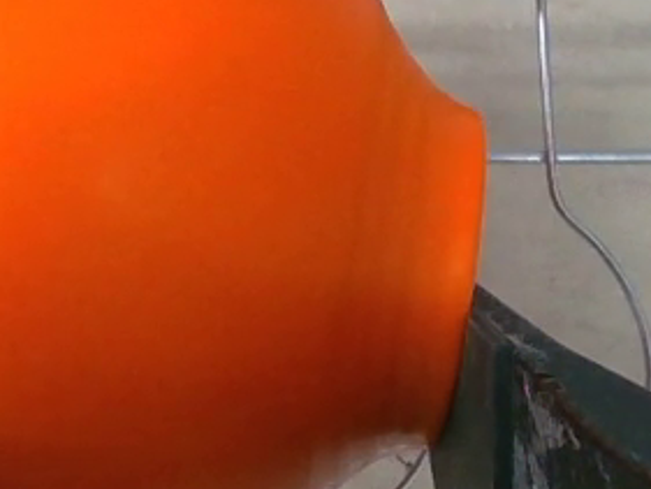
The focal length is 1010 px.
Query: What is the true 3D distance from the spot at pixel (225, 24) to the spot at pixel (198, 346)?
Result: 1.2 in
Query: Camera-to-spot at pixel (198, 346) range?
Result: 3.8 in
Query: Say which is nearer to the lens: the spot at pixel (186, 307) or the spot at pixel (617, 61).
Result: the spot at pixel (186, 307)
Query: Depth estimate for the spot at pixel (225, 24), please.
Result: 3.9 in
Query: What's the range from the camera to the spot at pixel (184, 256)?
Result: 3.7 in
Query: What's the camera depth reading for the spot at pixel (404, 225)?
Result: 4.4 in
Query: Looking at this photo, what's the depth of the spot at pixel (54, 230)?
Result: 3.6 in
